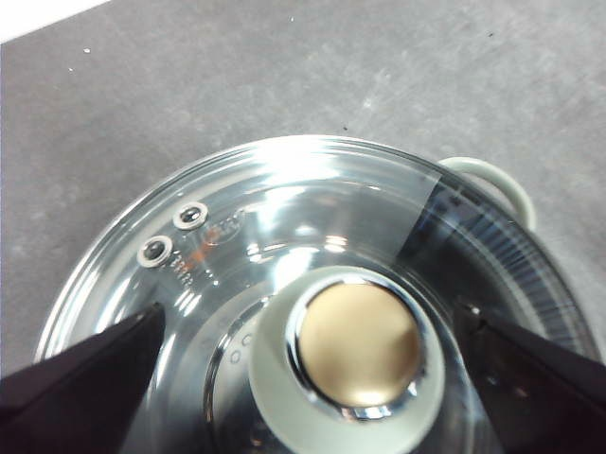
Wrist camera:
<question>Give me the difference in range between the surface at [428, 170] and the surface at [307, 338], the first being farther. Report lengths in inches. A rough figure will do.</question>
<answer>About 4 inches</answer>
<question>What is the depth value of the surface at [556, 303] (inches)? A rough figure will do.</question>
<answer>About 9 inches</answer>
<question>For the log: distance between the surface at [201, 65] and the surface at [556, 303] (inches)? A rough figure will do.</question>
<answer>About 16 inches</answer>
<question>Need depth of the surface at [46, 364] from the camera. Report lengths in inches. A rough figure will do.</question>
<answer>About 4 inches</answer>
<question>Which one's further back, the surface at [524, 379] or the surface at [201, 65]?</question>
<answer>The surface at [201, 65]</answer>
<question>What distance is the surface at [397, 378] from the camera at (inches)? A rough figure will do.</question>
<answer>About 5 inches</answer>
